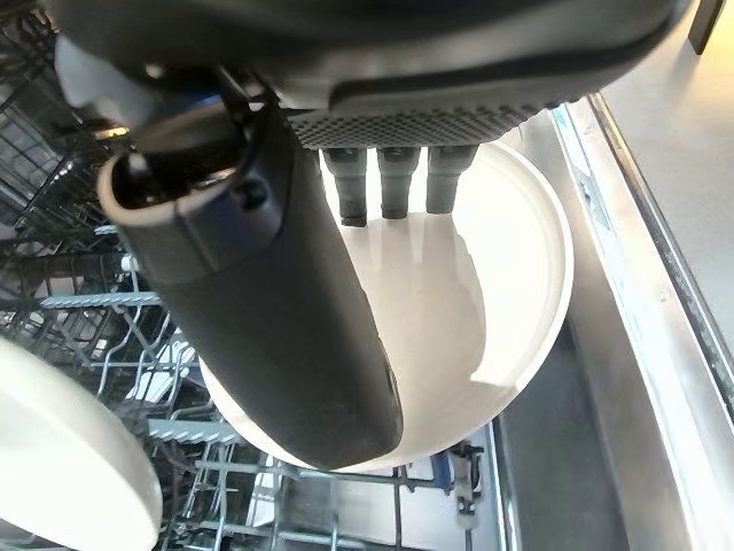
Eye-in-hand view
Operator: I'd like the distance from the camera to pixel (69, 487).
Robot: 20 centimeters
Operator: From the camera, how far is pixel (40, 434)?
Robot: 18 centimeters
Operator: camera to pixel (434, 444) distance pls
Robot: 14 centimeters
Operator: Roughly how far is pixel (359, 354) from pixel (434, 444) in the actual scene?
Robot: 8 centimeters
